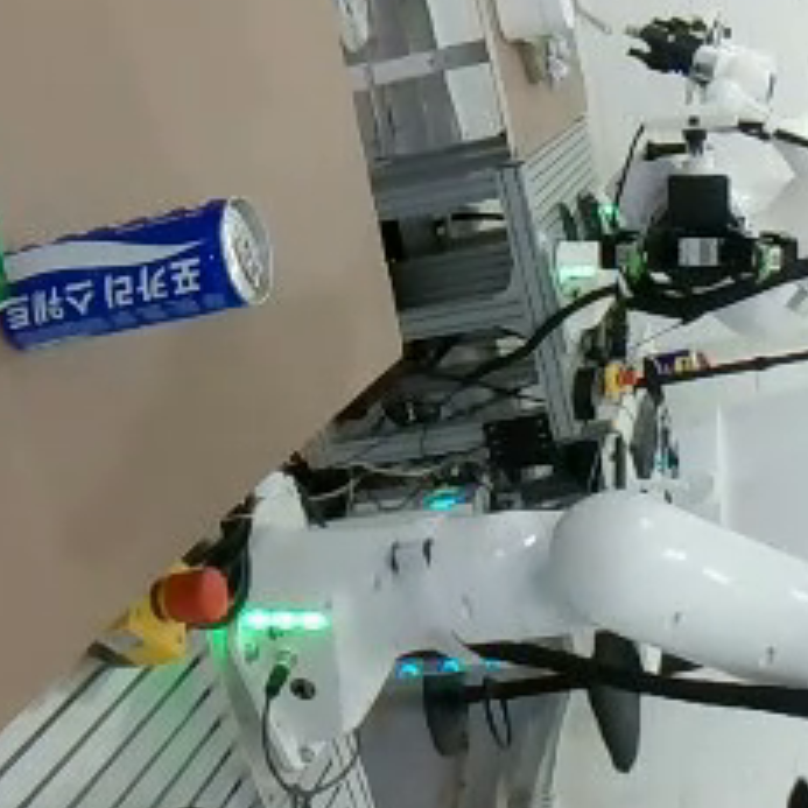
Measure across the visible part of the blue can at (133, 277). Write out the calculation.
True size ≈ 4.8 cm
Edges: (123, 225), (143, 325)
Apparent size = √((143 - 123)² + (325 - 225)²) = 102 px
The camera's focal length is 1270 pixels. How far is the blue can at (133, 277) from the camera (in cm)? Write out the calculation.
Distance from the camera = focal length × true size / apparent size = 1270 × 4.8 / 102 = 59.8 cm
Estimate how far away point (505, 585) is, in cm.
102.6
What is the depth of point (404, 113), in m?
3.935
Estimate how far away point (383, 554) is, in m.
1.055
